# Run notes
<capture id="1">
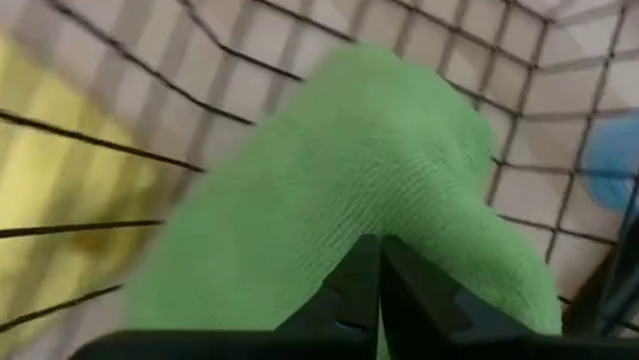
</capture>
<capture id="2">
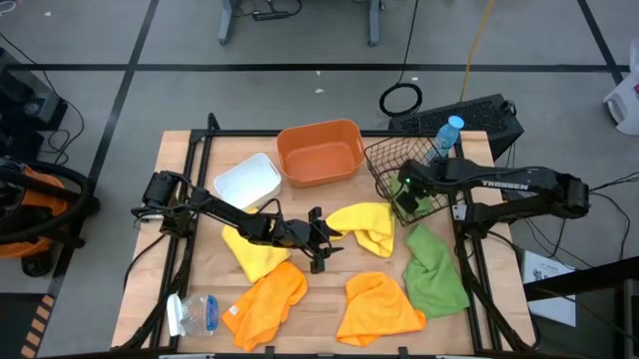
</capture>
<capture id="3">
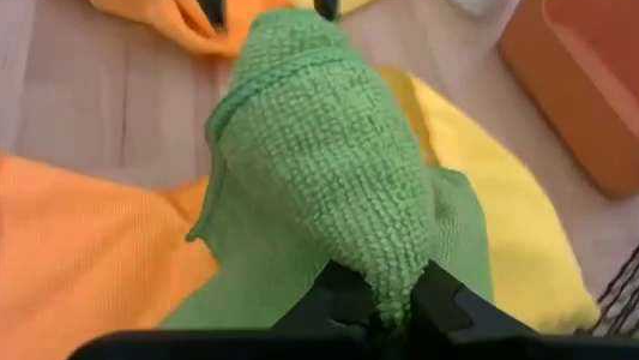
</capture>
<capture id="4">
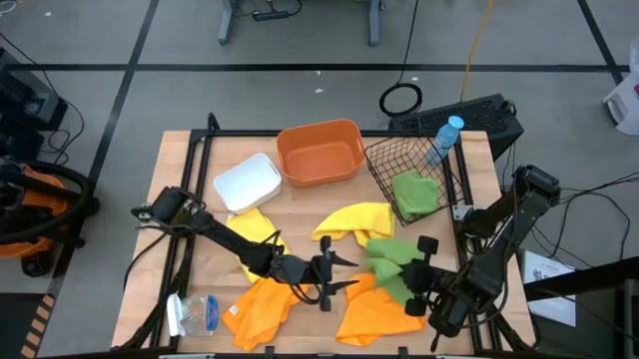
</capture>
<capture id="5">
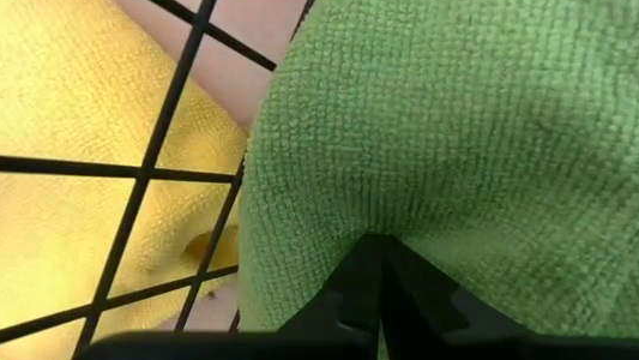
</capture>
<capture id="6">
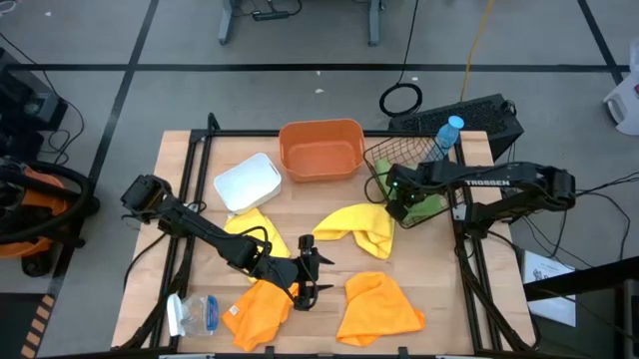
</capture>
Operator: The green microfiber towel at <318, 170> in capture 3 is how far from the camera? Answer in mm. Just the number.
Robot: 89
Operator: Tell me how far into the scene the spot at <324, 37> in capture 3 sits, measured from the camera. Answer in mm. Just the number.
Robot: 101
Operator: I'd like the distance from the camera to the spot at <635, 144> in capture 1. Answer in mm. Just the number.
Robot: 185
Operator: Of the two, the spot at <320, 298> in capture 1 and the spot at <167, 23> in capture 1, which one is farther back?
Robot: spot at <167, 23> in capture 1
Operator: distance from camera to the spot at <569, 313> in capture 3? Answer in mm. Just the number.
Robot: 261
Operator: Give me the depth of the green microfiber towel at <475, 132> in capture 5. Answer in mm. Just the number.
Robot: 87
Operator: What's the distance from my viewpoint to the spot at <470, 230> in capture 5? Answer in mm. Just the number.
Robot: 95
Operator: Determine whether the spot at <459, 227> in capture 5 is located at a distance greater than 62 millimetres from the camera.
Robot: yes
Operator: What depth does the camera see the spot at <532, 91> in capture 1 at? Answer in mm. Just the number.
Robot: 202
